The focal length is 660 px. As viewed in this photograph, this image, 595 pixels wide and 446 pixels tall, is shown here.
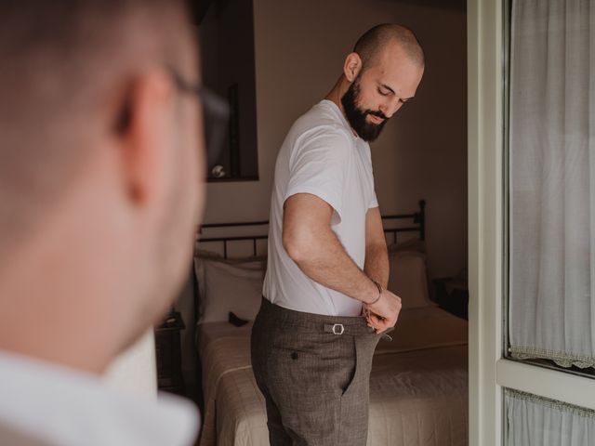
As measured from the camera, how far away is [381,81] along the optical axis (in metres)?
1.60

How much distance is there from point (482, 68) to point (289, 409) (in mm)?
1017

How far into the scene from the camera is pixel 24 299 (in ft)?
1.12

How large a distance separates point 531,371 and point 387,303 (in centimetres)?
48

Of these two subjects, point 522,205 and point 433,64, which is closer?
point 522,205

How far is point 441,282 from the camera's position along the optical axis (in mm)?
4230

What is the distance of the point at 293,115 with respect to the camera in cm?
396

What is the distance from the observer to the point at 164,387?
329 cm

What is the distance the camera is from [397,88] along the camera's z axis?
63.3 inches

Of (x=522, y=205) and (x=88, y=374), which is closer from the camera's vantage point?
(x=88, y=374)

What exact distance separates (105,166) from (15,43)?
0.08 m

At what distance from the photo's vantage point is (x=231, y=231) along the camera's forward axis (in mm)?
3939

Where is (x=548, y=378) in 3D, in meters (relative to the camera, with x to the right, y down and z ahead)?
(0.65, 0.40, 1.71)

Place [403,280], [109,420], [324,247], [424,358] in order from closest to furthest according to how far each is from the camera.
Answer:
[109,420]
[324,247]
[424,358]
[403,280]

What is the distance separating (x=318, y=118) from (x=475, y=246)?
0.57 meters

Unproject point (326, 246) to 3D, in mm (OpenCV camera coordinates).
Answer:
(66, 53, 1484)

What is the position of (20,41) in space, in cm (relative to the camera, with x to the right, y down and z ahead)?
(-14, -9, 34)

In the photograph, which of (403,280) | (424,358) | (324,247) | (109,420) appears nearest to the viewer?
(109,420)

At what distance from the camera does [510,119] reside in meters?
1.72

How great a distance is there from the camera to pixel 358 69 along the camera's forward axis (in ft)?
5.33

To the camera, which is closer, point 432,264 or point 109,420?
point 109,420

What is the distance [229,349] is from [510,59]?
189 centimetres

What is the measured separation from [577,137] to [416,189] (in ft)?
8.68
